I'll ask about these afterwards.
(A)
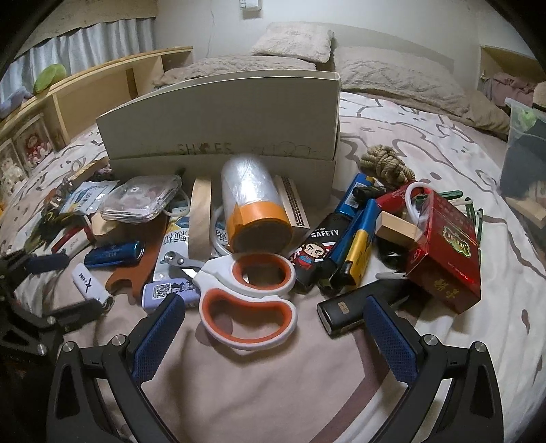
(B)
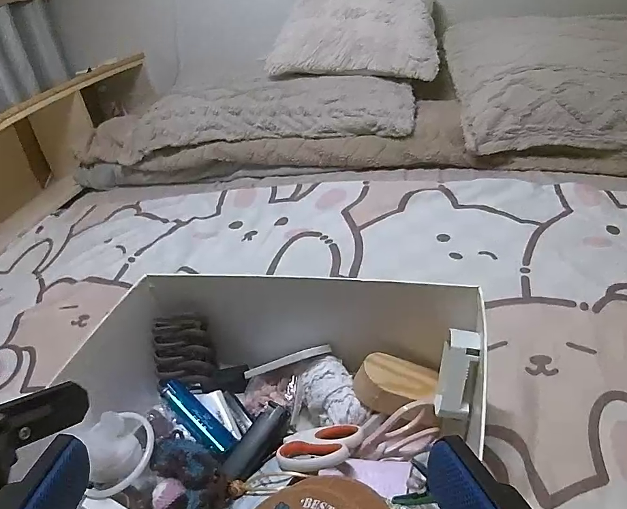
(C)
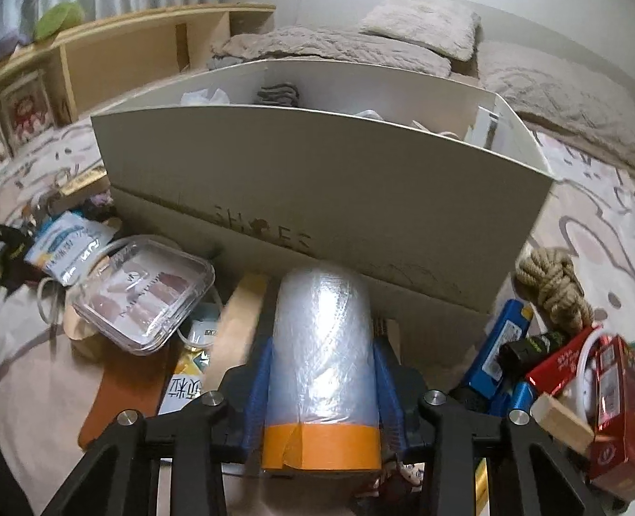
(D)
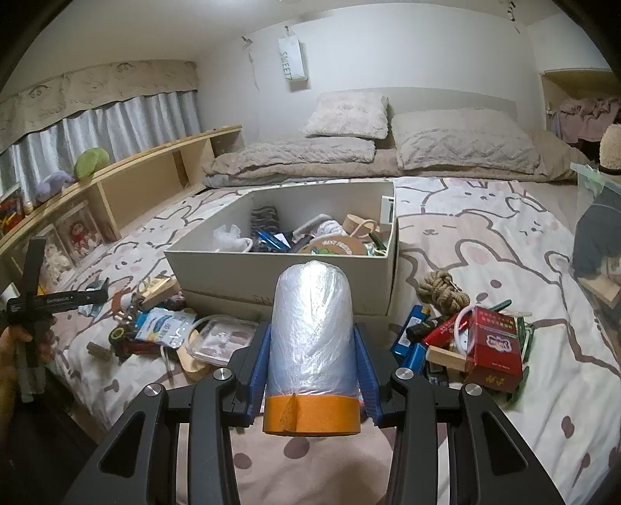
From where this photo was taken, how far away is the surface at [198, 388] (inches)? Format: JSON {"value_in": 2.6}
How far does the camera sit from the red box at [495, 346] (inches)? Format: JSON {"value_in": 6.4}
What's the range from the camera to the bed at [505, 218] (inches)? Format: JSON {"value_in": 17.1}
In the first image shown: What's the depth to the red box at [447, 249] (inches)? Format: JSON {"value_in": 3.9}
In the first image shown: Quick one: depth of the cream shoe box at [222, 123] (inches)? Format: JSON {"value_in": 6.3}
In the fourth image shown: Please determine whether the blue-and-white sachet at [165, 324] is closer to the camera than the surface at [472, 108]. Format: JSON {"value": true}
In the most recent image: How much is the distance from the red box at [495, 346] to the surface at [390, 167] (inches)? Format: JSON {"value_in": 32.6}
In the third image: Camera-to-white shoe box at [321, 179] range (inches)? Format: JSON {"value_in": 4.5}
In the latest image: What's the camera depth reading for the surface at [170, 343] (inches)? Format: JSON {"value_in": 10.3}
